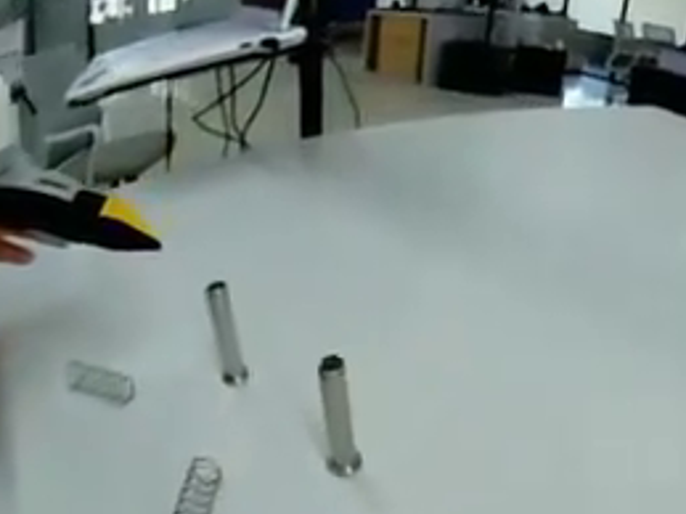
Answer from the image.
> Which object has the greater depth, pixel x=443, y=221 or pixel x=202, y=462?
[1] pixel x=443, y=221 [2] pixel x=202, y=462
[1]
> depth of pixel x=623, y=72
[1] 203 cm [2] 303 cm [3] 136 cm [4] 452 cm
[4]
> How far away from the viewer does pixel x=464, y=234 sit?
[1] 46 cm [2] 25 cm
[1]
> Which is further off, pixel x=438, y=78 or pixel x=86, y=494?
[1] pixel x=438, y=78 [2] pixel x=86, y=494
[1]
